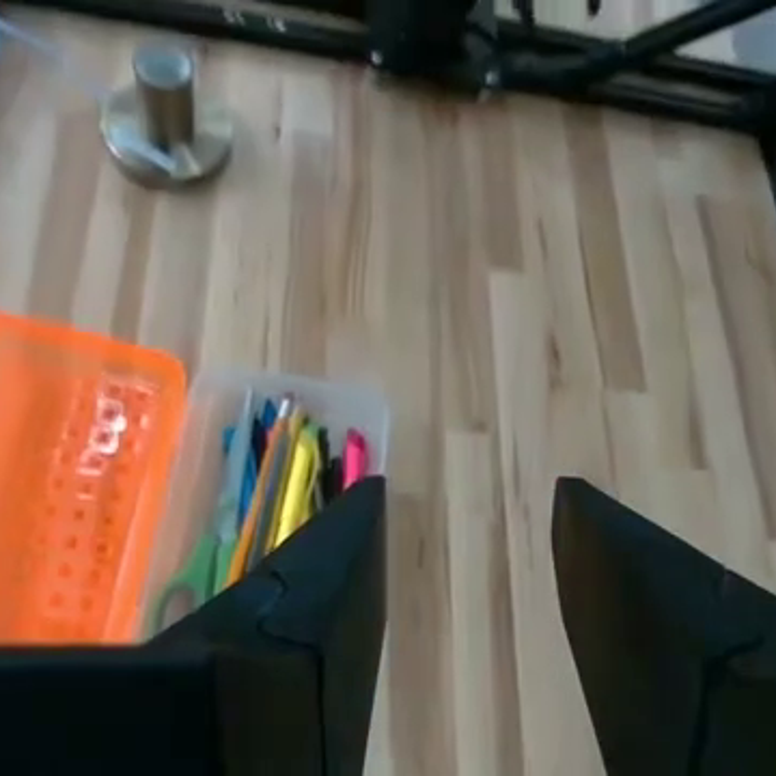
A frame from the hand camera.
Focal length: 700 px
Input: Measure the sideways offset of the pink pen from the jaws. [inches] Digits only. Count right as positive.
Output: -2.1
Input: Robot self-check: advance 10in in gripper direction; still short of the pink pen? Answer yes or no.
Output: yes
